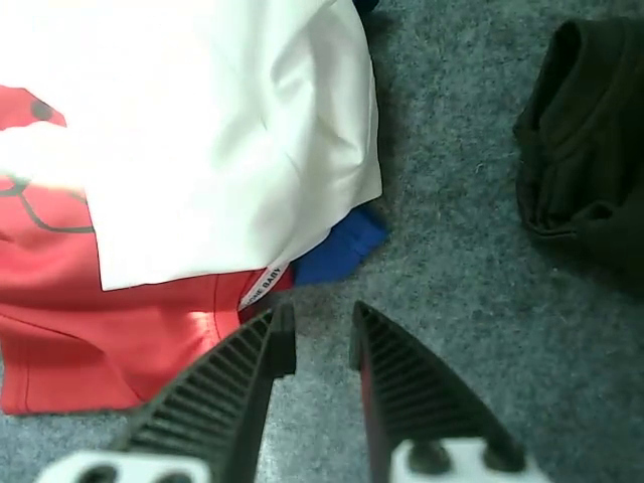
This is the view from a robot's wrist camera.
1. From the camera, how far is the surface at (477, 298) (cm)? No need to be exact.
Around 23 centimetres.
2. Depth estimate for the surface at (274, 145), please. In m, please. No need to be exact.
Maybe 0.17 metres.
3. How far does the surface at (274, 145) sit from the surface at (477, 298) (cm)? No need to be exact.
Best guess: 13 centimetres.
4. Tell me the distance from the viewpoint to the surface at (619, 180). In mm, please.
Close to 199 millimetres.
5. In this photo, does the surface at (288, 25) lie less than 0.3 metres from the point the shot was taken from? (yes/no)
Yes
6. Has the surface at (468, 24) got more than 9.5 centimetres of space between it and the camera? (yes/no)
Yes
